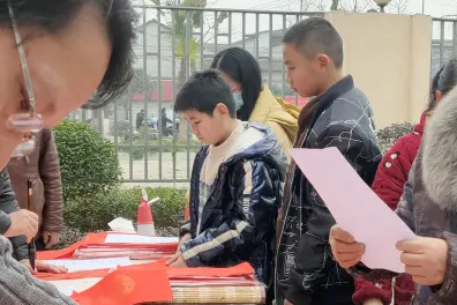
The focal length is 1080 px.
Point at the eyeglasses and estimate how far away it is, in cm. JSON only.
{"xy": [31, 113], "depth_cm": 104.2}
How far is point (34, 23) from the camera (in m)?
1.00
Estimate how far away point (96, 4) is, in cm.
104.9
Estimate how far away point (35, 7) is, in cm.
100.0
